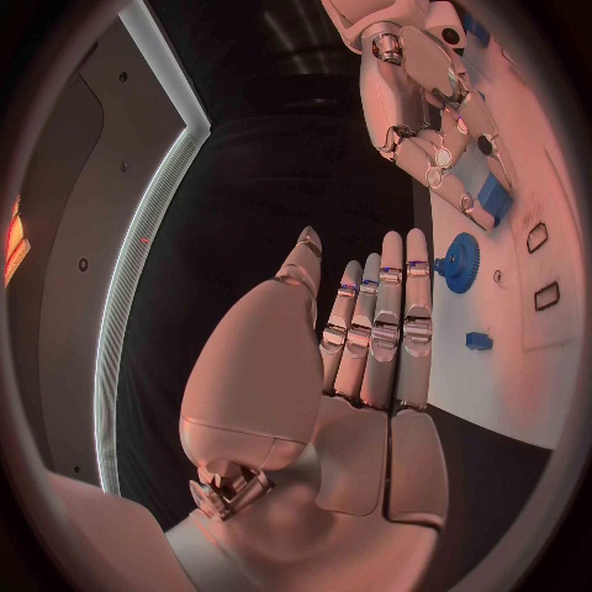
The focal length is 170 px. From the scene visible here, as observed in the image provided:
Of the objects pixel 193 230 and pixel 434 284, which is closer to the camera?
pixel 434 284

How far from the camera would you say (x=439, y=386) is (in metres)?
0.16

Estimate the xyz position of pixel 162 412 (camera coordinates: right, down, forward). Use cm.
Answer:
(-70.8, 48.0, 60.9)

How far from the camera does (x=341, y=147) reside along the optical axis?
2.265 feet

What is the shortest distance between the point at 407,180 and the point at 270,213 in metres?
0.65

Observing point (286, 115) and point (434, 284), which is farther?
point (286, 115)

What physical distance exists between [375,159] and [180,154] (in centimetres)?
120.0

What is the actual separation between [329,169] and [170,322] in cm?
95.6

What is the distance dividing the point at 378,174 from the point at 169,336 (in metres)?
1.16

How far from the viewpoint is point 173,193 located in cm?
82.5

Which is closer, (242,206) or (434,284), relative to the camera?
(434,284)

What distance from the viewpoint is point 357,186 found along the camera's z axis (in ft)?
2.11

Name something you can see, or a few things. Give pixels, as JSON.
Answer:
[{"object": "gear", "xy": [463, 262]}]

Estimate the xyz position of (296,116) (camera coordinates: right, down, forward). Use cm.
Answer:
(-1.7, -85.3, 77.5)

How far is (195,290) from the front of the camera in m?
0.68

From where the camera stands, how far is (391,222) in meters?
0.59

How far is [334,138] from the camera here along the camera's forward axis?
27.73 inches

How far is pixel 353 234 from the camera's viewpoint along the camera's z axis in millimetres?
612
